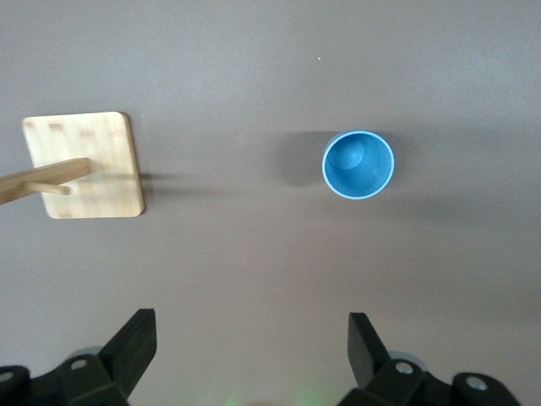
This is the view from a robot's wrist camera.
In this wrist-cam shot, should you move up or down to point straight at the light blue cup? Reply in plain English.
=> To be aimed dead at the light blue cup, I should move in my camera view up.
What's the forward offset of the light blue cup from the fingertips along the tool axis? Reply in plain English.
=> Along the gripper's pointing direction, the light blue cup lies ahead of the fingertips by 312 mm.
If you want to line up with the light blue cup, is it a left or a right move? Reply in plain English.
=> With the gripper as reference, the light blue cup sits to the right.
